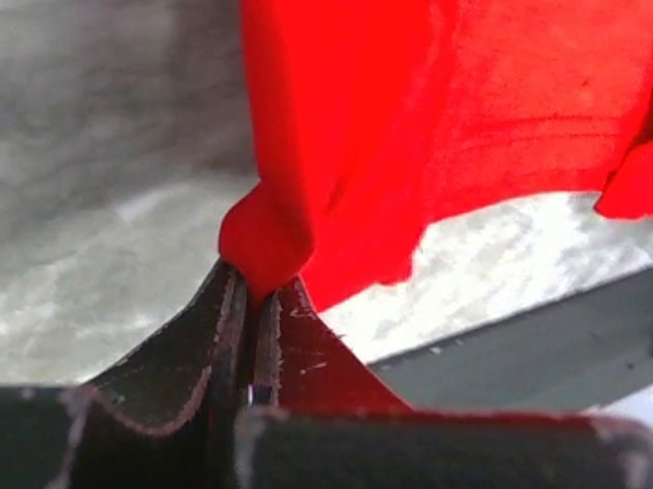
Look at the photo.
How far does the camera sit from the surface at (582, 127)? No need to be exact. Spell it out.
=> Ten inches
Estimate depth: the surface at (368, 59). No need to be exact. Spell it out.
=> Seven inches
Work out how far the surface at (620, 318) is from the camera's viewpoint. No need to be exact. Spell it out.
=> Fifteen inches
Does the surface at (499, 63) fall at a range of less than 17 inches from the camera?
=> Yes
Which object has the greater depth, the surface at (363, 177) or the surface at (271, 63)?
=> The surface at (363, 177)
The surface at (173, 333) — depth? No need to be exact. Spell it out.
=> Four inches
How far is the surface at (271, 63) located from the surface at (620, 318)? No need to be exact. Spell it out.
=> Twelve inches
